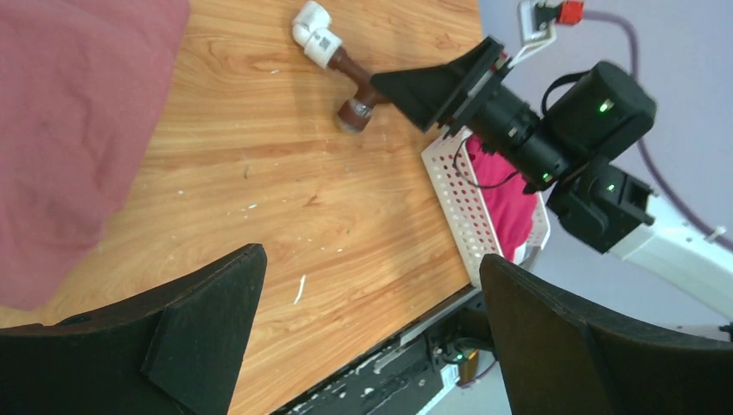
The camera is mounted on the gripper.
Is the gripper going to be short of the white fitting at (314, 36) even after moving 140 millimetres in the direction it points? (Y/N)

Y.

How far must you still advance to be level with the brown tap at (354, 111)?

Still 28.9 centimetres.

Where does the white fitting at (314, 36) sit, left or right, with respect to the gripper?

Looks like left.

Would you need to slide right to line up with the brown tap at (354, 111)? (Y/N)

N.

